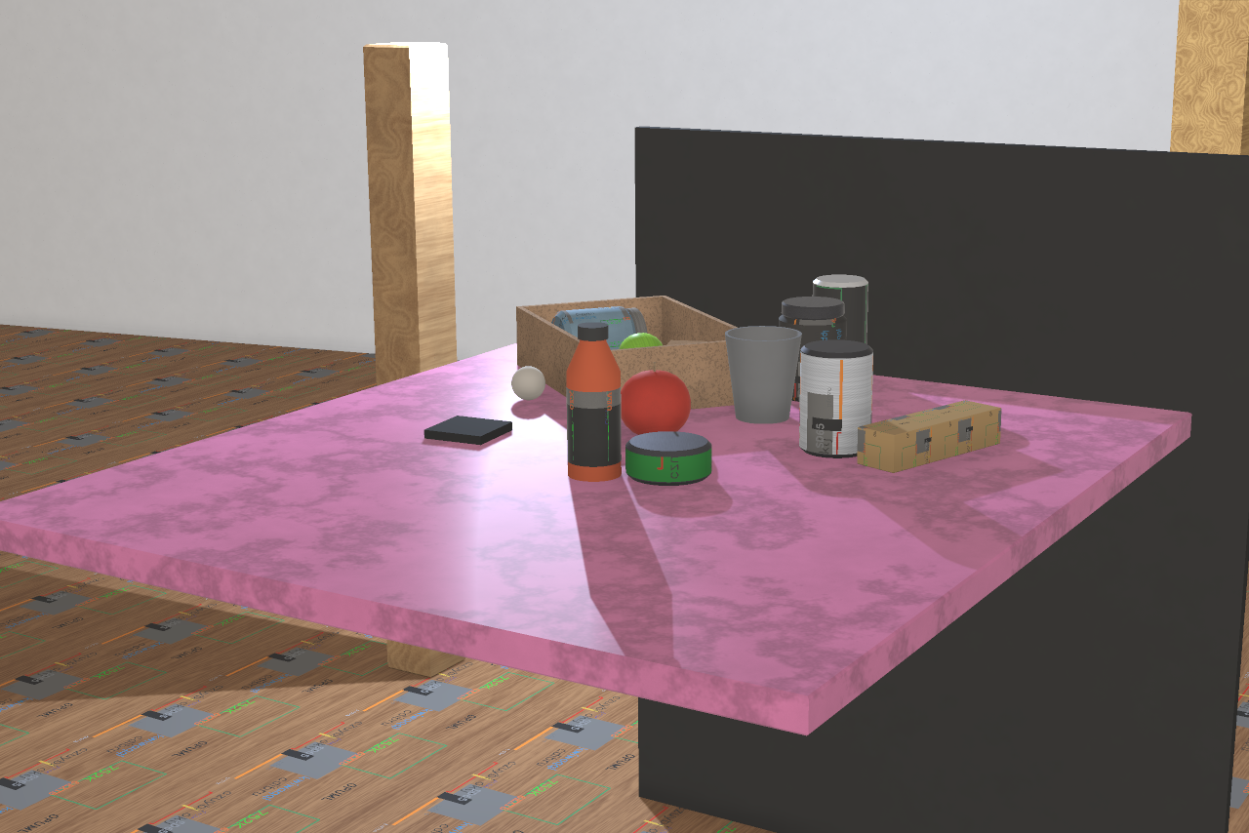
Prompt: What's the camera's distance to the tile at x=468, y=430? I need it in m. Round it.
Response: 2.0 m

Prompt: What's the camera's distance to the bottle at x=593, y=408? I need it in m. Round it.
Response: 1.8 m

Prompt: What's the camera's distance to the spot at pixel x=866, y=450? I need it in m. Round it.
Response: 1.9 m

